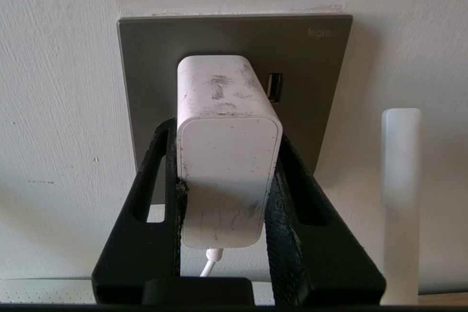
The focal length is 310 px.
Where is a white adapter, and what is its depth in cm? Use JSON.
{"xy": [227, 158], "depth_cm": 9.4}
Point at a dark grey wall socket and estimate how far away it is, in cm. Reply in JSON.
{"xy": [229, 37], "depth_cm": 11.6}
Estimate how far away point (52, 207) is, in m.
0.166
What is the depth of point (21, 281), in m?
0.194
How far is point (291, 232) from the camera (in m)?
0.077
